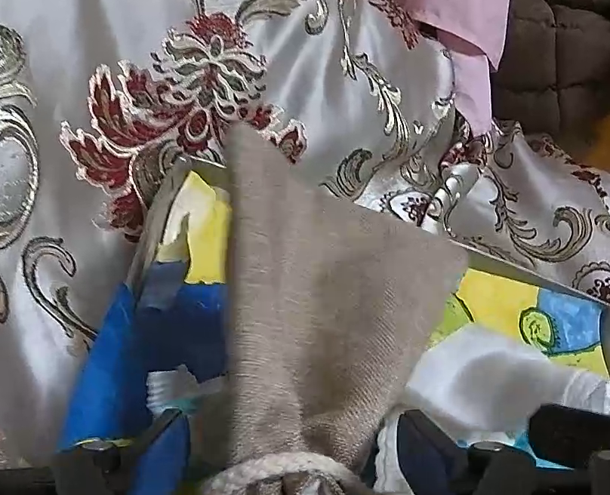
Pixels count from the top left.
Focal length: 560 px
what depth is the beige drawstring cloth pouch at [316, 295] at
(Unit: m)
Roughly 0.16 meters.
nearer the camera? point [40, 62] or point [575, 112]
Point [40, 62].
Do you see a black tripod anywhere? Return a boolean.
False
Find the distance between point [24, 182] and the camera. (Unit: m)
Roughly 0.25 meters.
